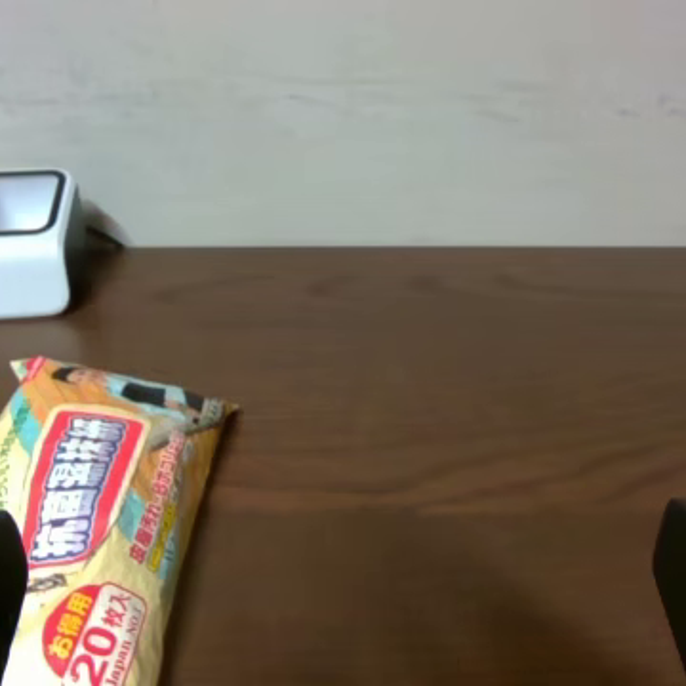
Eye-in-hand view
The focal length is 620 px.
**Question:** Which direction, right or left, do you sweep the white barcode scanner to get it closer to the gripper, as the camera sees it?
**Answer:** Right

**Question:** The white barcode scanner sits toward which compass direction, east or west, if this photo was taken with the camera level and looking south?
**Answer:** East

